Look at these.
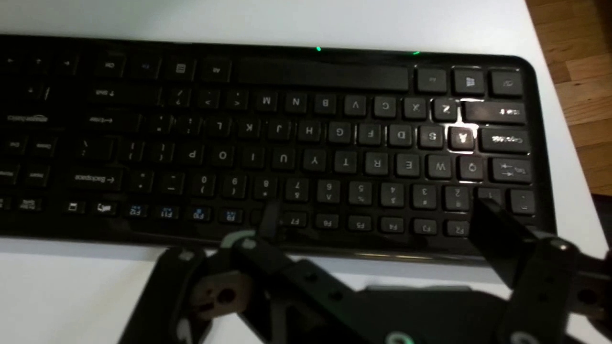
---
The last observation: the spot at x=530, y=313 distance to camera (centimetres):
7.7
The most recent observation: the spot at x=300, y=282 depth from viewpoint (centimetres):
8.9
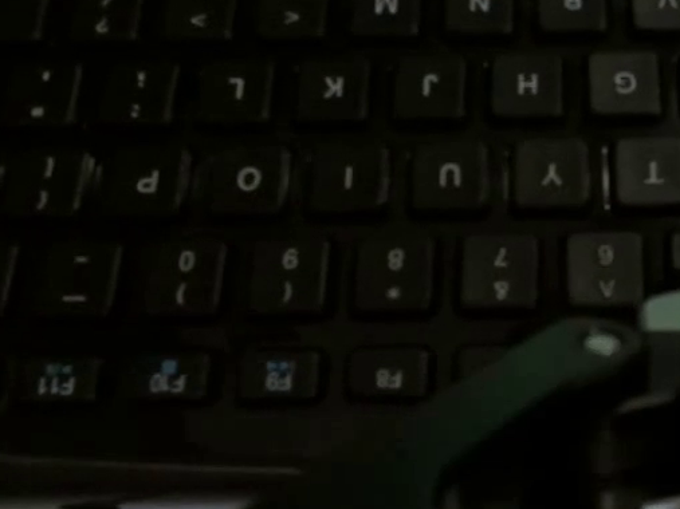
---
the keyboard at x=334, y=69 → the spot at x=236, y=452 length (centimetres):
7.4
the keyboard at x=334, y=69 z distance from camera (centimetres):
19.7
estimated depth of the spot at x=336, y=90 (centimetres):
19.5
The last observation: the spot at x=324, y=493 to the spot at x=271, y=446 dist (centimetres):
8.0
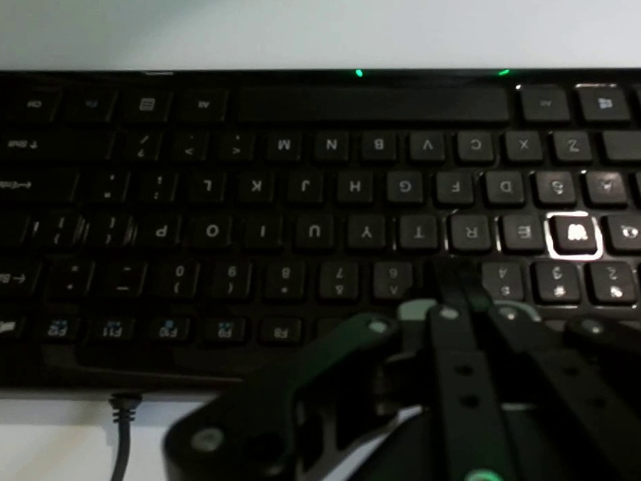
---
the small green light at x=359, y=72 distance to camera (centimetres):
22.2
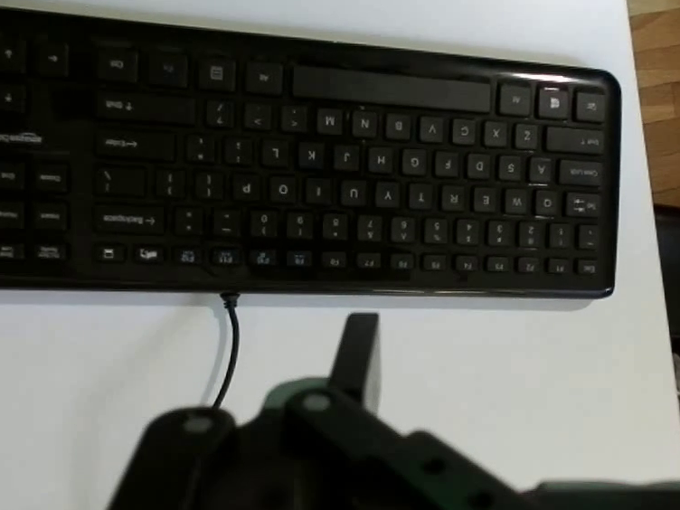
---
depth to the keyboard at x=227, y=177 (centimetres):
36.4
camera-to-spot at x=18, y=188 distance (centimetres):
35.1
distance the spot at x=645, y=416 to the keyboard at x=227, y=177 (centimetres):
30.8
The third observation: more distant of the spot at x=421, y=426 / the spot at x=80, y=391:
spot at x=80, y=391
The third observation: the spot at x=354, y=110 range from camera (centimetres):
21.0
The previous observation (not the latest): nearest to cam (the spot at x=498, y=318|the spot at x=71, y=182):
spot at x=498, y=318
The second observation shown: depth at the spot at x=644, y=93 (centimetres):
18.1
